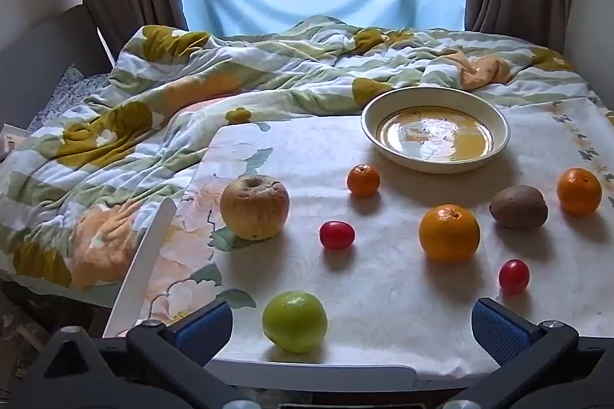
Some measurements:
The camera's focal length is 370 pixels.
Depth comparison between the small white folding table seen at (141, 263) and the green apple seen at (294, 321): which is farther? small white folding table
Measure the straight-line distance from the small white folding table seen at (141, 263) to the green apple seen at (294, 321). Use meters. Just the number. 0.185
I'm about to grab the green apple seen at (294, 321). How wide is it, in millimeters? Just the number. 51
